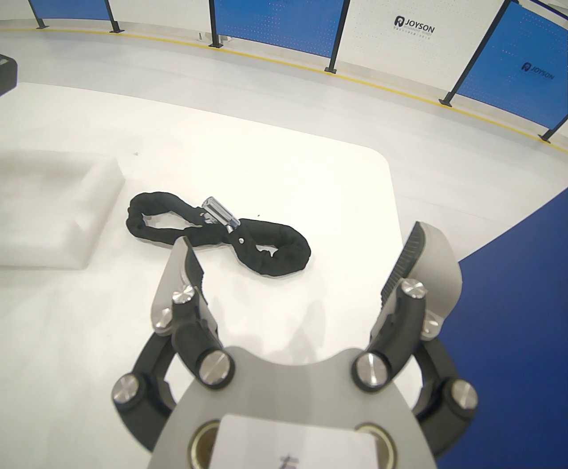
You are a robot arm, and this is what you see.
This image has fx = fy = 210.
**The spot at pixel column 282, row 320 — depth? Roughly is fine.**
25 cm

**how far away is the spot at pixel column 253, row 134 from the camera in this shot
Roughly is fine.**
44 cm

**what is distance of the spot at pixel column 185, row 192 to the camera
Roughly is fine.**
33 cm

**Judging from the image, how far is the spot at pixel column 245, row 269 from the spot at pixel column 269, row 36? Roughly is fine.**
308 cm

